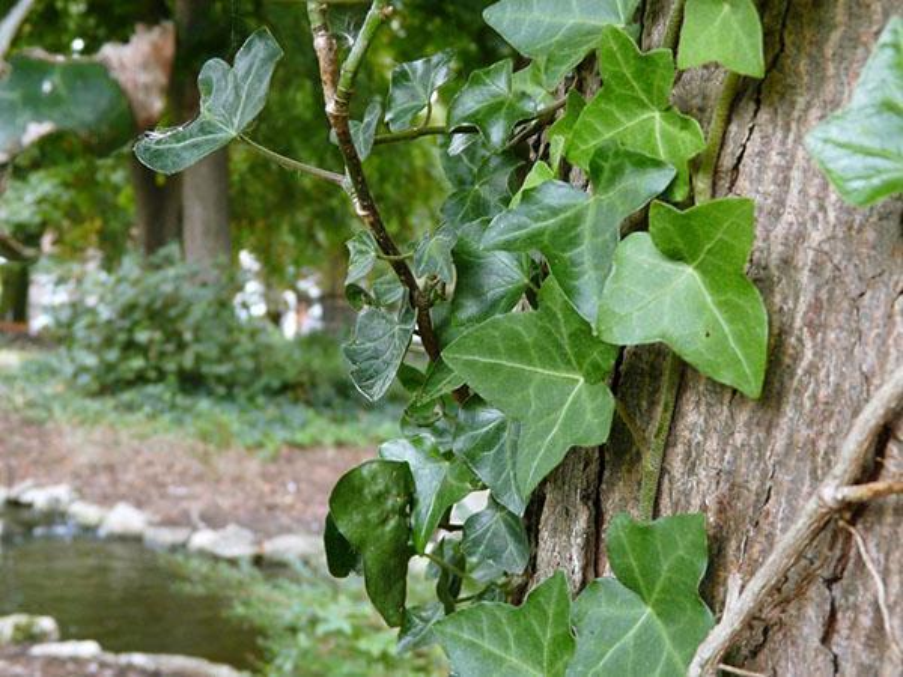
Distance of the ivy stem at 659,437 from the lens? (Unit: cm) 53.2
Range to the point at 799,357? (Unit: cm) 51.1
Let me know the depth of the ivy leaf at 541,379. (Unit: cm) 53.6
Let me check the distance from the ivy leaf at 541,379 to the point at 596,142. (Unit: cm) 8.4
